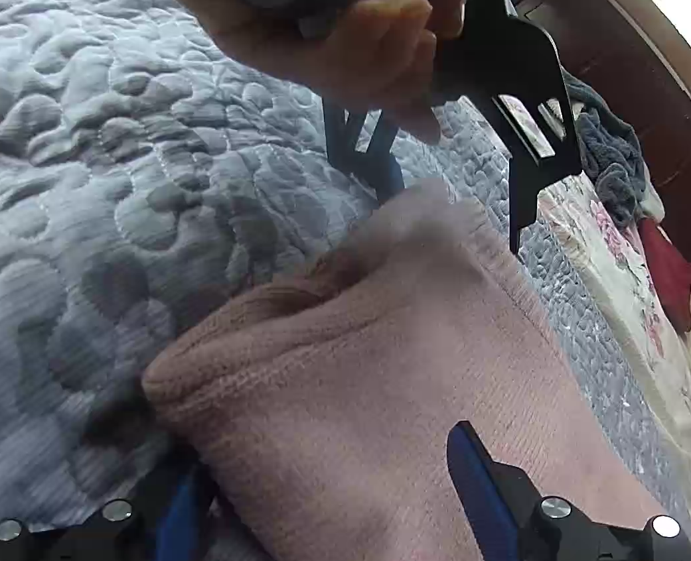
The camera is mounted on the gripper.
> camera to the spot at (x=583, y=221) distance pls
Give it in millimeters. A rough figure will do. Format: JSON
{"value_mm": 604}
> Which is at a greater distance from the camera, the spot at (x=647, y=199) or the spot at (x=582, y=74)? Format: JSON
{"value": "spot at (x=582, y=74)"}
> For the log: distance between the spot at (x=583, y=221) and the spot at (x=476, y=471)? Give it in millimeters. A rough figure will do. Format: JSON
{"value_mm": 651}
